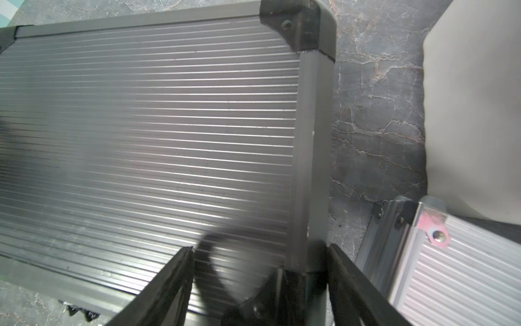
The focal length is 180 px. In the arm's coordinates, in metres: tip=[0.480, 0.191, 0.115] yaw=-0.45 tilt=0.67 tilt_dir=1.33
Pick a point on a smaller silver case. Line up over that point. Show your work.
Smaller silver case: pixel (456, 270)
Spot straight below the gripper: (257, 262)
Gap right in the picture ≈ 0.107 m
Gap up in the picture ≈ -0.005 m
Picture right, in the arm's axes = (cos(yaw), sin(yaw)) = (cos(-0.45), sin(-0.45)) = (0.900, -0.435)
Picture up, in the arm's axes = (-sin(yaw), cos(yaw)) = (0.435, 0.900)
Move = gap right * picture right + gap up * picture up = 0.107 * (0.900, -0.435) + (-0.005) * (0.435, 0.900) = (0.094, -0.051) m
New position = tip + move = (0.480, 0.191) + (0.094, -0.051) = (0.574, 0.140) m
Length of the move = sqrt(0.094^2 + (-0.051)^2) = 0.107 m
Lined up before the move (within 0.02 m)? 0.107 >= 0.02, so no
